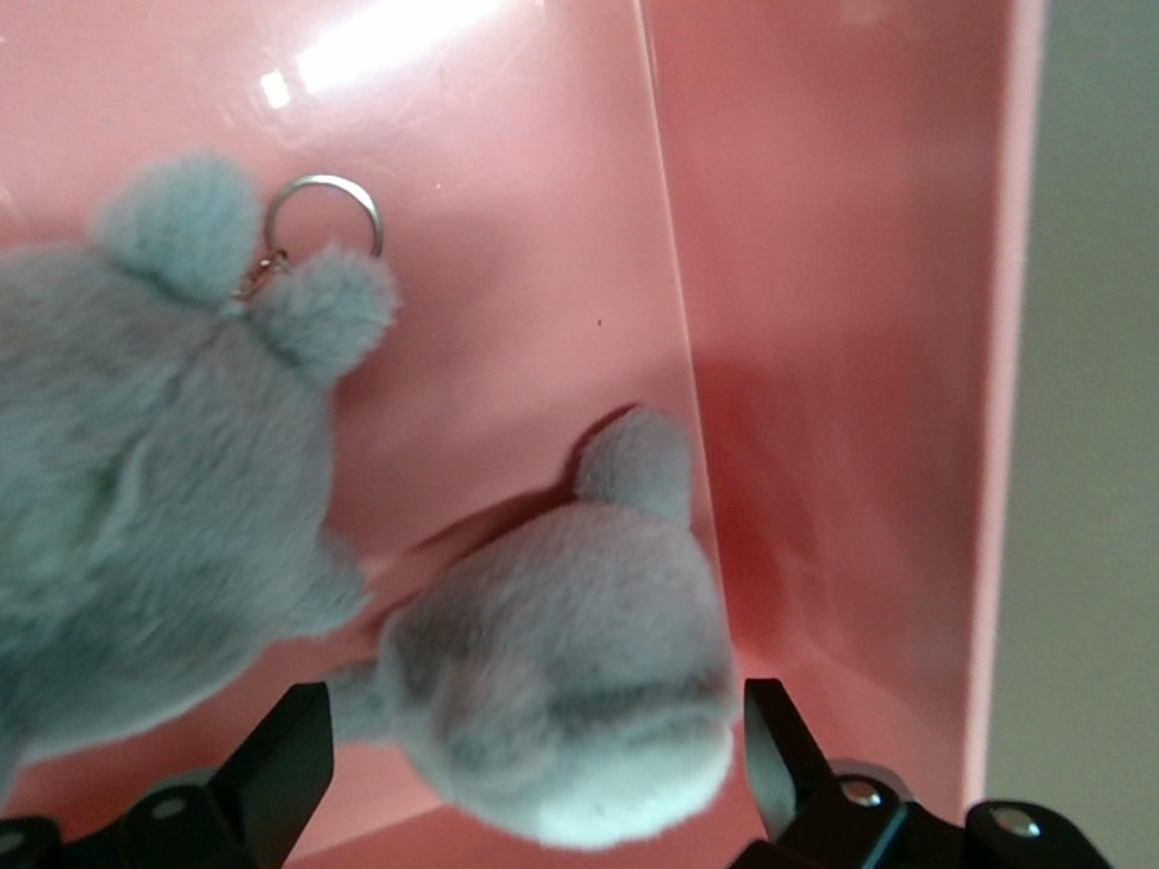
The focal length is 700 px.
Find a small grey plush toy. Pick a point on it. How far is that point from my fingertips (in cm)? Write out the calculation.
Where the fingertips would meet: at (537, 692), depth ≈ 16.4 cm
Small grey plush toy: at (553, 687), depth ≈ 13.7 cm
Ahead = object depth - fingertip depth = 13.7 - 16.4 = -2.7 cm
Right of the fingertips ≈ 0.5 cm
Down from the fingertips ≈ -1.1 cm
Straight-line distance = sqrt(ahead^2 + right^2 + down^2) = sqrt((-2.7)^2 + 0.5^2 + (-1.1)^2) = 3.0 cm
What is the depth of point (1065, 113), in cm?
19.3
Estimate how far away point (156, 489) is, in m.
0.106
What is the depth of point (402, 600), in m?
0.197
